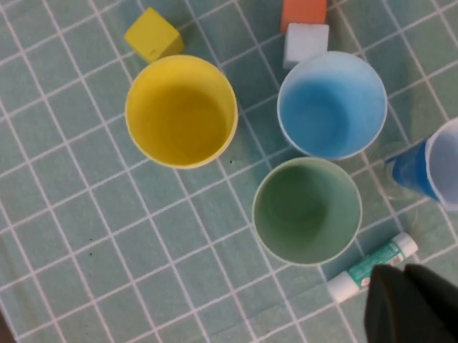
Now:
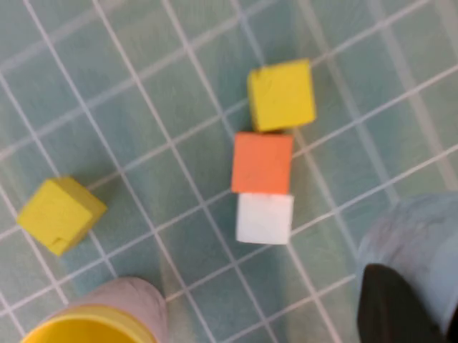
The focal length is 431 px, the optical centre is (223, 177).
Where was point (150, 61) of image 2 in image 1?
out of view
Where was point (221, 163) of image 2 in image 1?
[272, 14]
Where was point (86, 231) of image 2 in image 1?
hidden
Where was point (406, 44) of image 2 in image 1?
out of view
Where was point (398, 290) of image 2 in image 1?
on the gripper
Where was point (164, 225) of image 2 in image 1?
[227, 61]
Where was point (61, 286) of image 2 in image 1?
hidden
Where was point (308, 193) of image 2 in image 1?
[338, 37]
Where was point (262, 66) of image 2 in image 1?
out of view
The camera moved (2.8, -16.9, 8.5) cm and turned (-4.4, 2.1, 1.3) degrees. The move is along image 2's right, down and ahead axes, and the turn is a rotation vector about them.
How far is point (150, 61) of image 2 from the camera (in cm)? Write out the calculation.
Same point in image 1: out of view, so can't triangulate
Depth ≈ 29.1 cm
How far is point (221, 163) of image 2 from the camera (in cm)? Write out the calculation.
Same point in image 1: (272, 14)
Lens distortion: small
Without the rotation = (272, 14) rotated by (4.4, -2.1, -1.3) degrees = (253, -25)
Shift in y = -25 − 163 = -188 px
Pixels from centre = -25 − 177 = -202 px
Depth = (focal length × move down − pixels from centre × move ahead) / shift = (431 × (-16.9) − (-202) × 8.5) / (-188) = (-7283.9 − (-1717)) / (-188) = -5566.9 / (-188) = 29.6 cm
